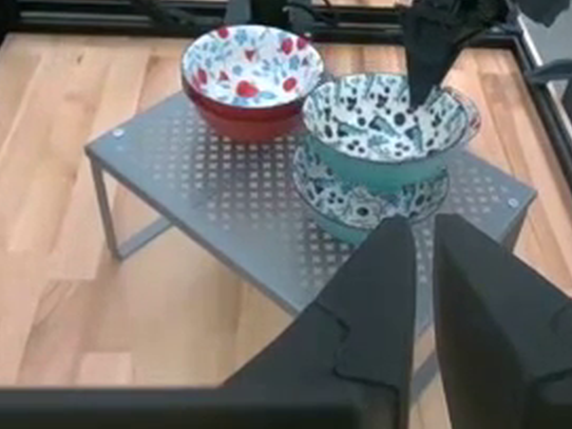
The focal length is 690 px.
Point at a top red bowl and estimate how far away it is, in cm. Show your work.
Location: (252, 68)
Opposite edges: (182, 71), (321, 71)
Span in the image = 321 - 182 = 139 px
Real span: about 11.6 cm
Distance from the camera = focal length * real span / span in the image = 690 * 11.6 / 139 = 57.6 cm
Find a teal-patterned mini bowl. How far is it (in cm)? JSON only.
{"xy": [351, 208], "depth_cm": 47.9}
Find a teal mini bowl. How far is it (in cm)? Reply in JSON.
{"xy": [383, 142], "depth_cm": 51.5}
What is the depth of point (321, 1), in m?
1.054
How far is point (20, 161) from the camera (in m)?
0.749
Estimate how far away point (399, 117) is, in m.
0.531
